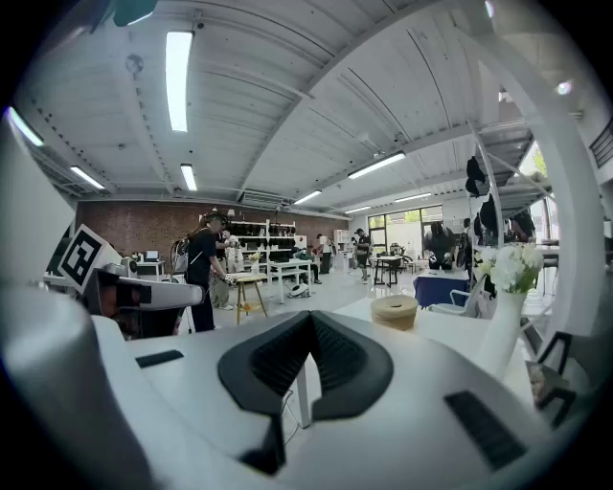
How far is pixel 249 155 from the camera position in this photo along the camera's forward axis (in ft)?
8.44

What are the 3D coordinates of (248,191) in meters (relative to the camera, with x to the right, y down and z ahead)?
(-1.814, -1.501, 3.944)

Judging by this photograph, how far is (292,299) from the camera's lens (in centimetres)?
294.2

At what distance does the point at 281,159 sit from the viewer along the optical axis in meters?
2.82

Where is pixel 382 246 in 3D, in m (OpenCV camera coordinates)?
(2.523, 0.116, 4.810)

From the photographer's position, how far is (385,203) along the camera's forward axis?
4677 mm

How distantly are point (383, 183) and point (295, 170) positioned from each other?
262.3 centimetres

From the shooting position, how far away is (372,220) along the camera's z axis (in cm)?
499.3

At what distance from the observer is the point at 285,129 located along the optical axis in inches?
77.32

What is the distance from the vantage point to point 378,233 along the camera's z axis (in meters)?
4.86

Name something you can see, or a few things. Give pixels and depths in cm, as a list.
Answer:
- tan box (394, 312): 48.8 cm

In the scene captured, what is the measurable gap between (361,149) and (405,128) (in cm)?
90.9

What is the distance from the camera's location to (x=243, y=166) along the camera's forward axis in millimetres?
2924

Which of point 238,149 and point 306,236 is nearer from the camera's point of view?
point 238,149

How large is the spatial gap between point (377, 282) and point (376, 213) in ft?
8.00

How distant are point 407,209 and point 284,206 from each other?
419.5 cm

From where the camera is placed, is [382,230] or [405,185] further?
[382,230]

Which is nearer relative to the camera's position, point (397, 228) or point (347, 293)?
point (347, 293)
